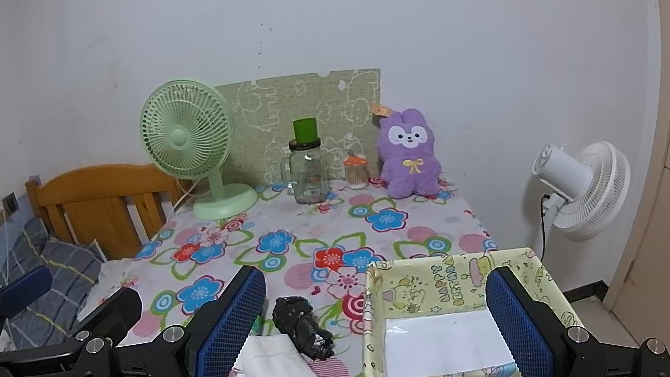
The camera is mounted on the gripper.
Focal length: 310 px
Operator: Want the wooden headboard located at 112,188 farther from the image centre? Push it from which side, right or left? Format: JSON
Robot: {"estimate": "right"}
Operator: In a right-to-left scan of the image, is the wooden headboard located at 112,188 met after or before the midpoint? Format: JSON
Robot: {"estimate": "after"}
